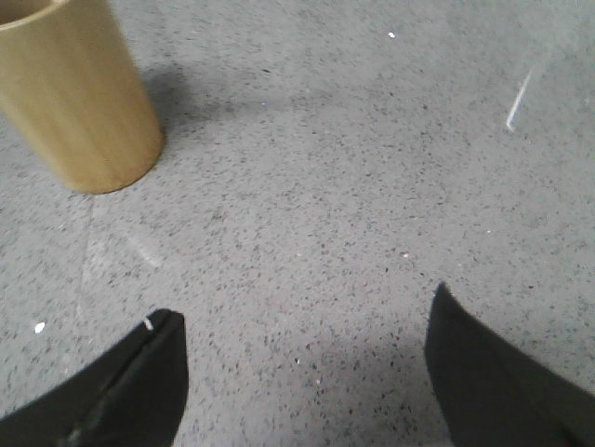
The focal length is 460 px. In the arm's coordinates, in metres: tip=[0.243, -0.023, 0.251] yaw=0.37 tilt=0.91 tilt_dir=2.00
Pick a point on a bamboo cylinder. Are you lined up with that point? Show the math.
Bamboo cylinder: pixel (72, 93)
Going straight down, the gripper lands at: (330, 417)
Gap right in the image ≈ -0.124 m
Gap up in the image ≈ 0.150 m
Image right, in the arm's axes = (cos(yaw), sin(yaw)) = (cos(0.37), sin(0.37)) = (0.932, 0.362)
Image up, in the arm's axes = (-sin(yaw), cos(yaw)) = (-0.362, 0.932)
Move = gap right × image right + gap up × image up = -0.124 × (0.932, 0.362) + 0.150 × (-0.362, 0.932) = (-0.170, 0.095) m
New position = tip + move = (0.243, -0.023) + (-0.170, 0.095) = (0.073, 0.072) m
Length of the move = √((-0.170)² + 0.095²) = 0.195 m
Lined up (within 0.02 m)? 0.195 ≥ 0.02, so no
